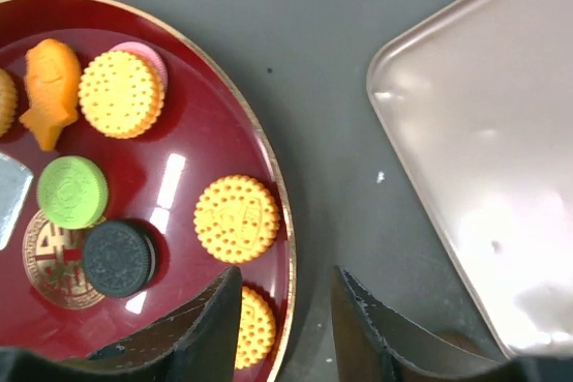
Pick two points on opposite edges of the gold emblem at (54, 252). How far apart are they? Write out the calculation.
Physical span ≈ 6.4 cm
Endpoints: (42, 212), (72, 308)
Span in pixels = √((72 − 42)² + (308 − 212)²) = 101 px
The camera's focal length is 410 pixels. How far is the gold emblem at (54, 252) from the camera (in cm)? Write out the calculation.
Distance from the camera = focal length × physical span / span in pixels = 410 × 6.4 / 101 = 26.0 cm
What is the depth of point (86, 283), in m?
0.253
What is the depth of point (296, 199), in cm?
22.8
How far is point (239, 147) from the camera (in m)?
0.226
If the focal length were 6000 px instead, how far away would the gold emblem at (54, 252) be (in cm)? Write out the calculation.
Distance from the camera = focal length × physical span / span in pixels = 6000 × 6.4 / 101 = 380.2 cm
